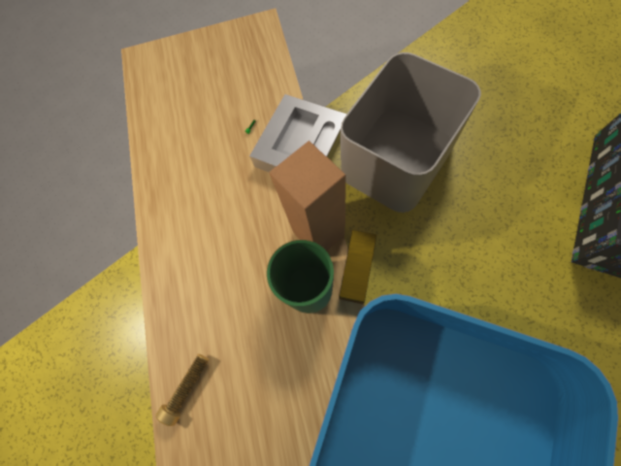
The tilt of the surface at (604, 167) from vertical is 0°.
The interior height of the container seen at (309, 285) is 4 inches.
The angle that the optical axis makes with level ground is 70°.
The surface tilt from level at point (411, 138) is 0°.
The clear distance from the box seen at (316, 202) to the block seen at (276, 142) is 1 inch.
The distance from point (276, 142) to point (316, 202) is 8 inches.
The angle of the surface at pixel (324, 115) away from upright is 90°.
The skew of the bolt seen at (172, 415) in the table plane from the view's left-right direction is 61°.
